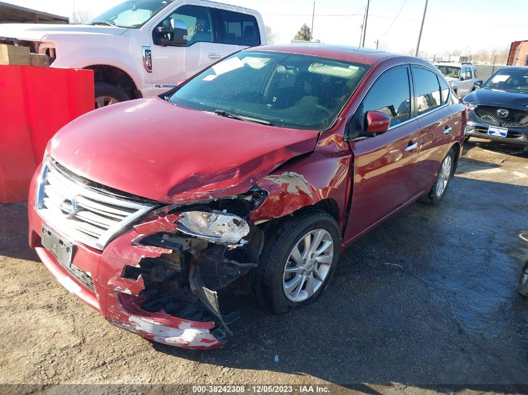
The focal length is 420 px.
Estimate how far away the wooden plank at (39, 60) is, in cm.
433.6
